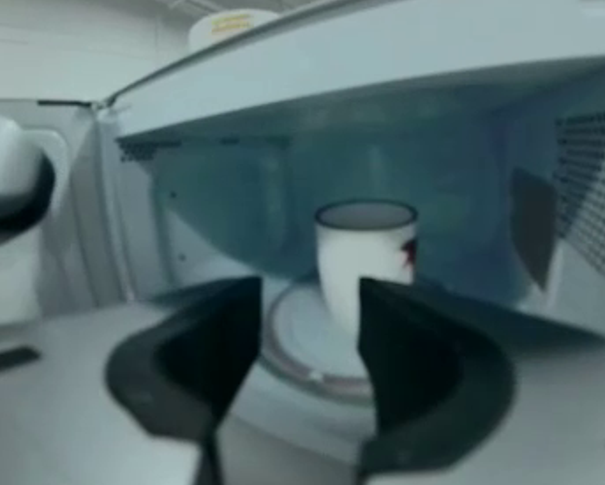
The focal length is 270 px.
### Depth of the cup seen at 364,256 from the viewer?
6.9 inches

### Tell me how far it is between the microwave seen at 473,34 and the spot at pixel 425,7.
0.7 inches

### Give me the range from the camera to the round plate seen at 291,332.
9.3 inches

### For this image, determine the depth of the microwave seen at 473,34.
2.1 inches

